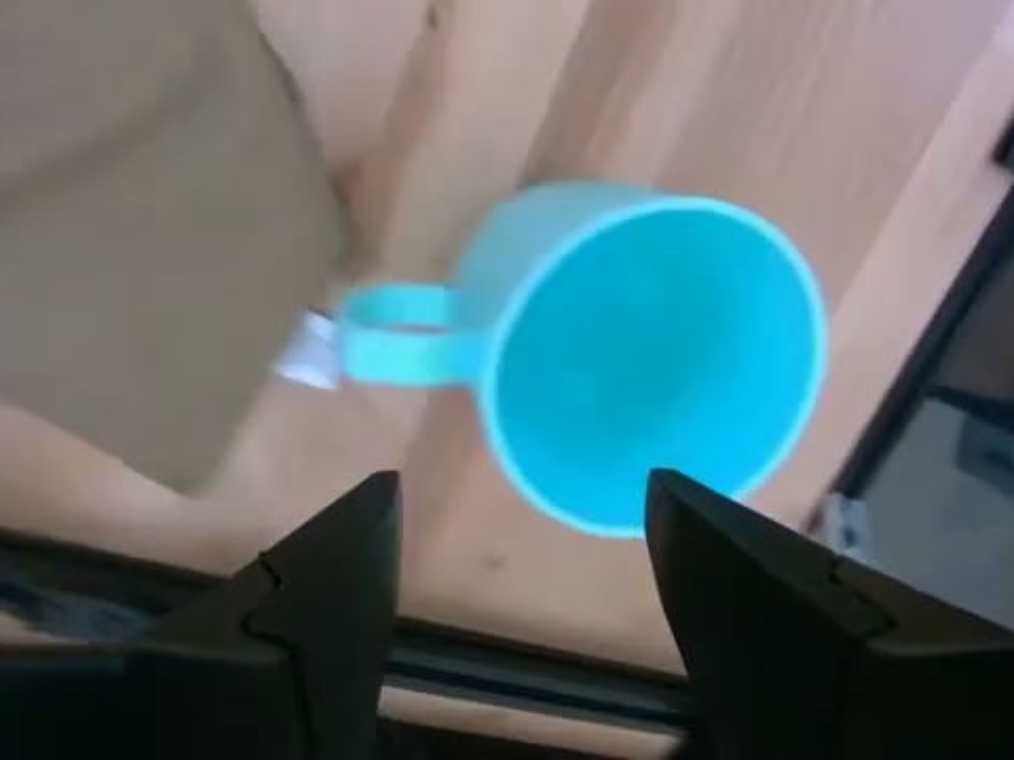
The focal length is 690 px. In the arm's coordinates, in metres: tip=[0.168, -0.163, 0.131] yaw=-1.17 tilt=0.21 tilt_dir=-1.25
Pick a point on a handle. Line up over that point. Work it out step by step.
Handle: pixel (398, 355)
Where the gripper would land: (454, 376)
Offset right in the image ≈ -0.013 m
Offset up in the image ≈ 0.007 m
Image right, in the arm's axes = (cos(yaw), sin(yaw)) = (cos(-1.17), sin(-1.17)) = (0.390, -0.921)
Image up, in the arm's axes = (-sin(yaw), cos(yaw)) = (0.921, 0.390)
Move = offset right × image right + offset up × image up = -0.013 × (0.390, -0.921) + 0.007 × (0.921, 0.390) = (0.001, 0.015) m
Goal = tip + move = (0.168, -0.163) + (0.001, 0.015) = (0.169, -0.148) m
Distance to move = √(0.001² + 0.015²) = 0.015 m
Lined up before the move (within 0.02 m)? 0.015 < 0.02, so yes
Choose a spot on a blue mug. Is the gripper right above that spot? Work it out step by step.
Blue mug: pixel (698, 315)
Where the gripper would land: (454, 376)
Offset right in the image ≈ 0.080 m
Offset up in the image ≈ 0.003 m
Image right, in the arm's axes = (cos(yaw), sin(yaw)) = (cos(-1.17), sin(-1.17)) = (0.390, -0.921)
Image up, in the arm's axes = (-sin(yaw), cos(yaw)) = (0.921, 0.390)
Move = offset right × image right + offset up × image up = 0.080 × (0.390, -0.921) + 0.003 × (0.921, 0.390) = (0.034, -0.073) m
Goal = tip + move = (0.168, -0.163) + (0.034, -0.073) = (0.202, -0.236) m
Distance to move = √(0.034² + (-0.073)²) = 0.081 m
Lined up (within 0.02 m)? 0.081 ≥ 0.02, so no
